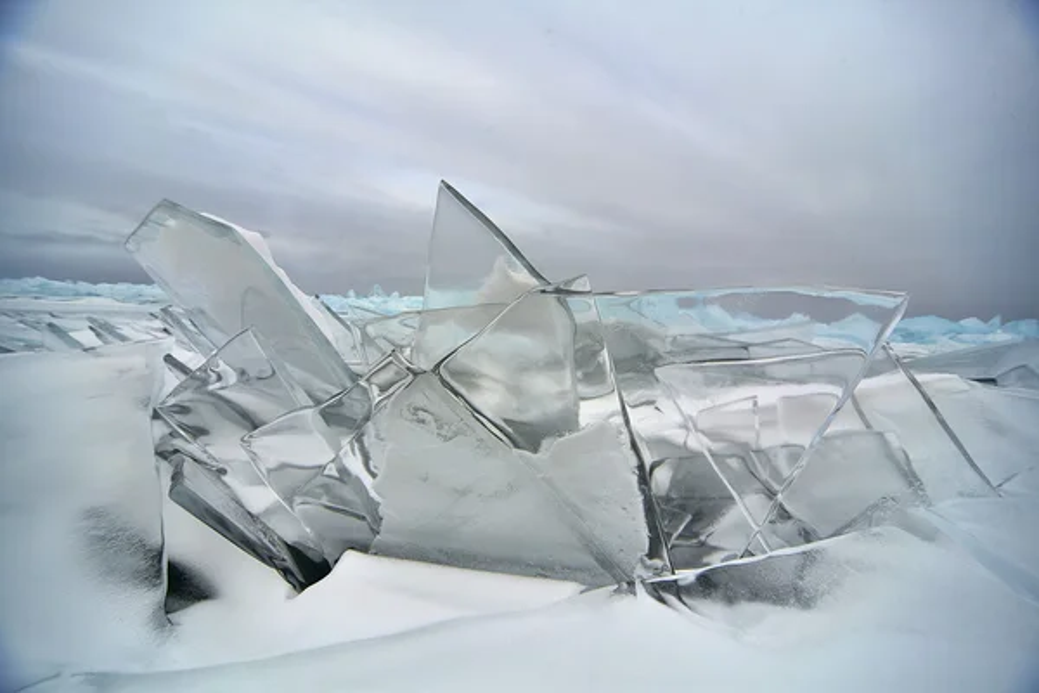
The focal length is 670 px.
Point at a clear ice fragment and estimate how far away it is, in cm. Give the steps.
Location: (234, 416)
Edge pixels: (217, 350), (312, 556)
Span in pixels = √((312 - 217)² + (556 - 350)²) = 227 px
True span ≈ 60.4 cm
Distance = focal length × true span / span in pixels = 670 × 60.4 / 227 = 178.3 cm
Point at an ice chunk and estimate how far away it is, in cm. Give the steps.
Location: (738, 394)
Edge pixels: (658, 501), (835, 290)
Span in pixels = √((835 - 658)² + (501 - 290)²) = 275 px
True span ≈ 73.3 cm
Distance = focal length × true span / span in pixels = 670 × 73.3 / 275 = 178.6 cm
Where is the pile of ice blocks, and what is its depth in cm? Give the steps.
Location: (529, 413)
Edge pixels: (99, 336), (972, 461)
Span in pixels = √((972 - 99)² + (461 - 336)²) = 882 px
True span ≈ 226.6 cm
Distance = focal length × true span / span in pixels = 670 × 226.6 / 882 = 172.1 cm
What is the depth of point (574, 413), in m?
1.62
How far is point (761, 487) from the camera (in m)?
1.72
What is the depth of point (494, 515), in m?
1.55
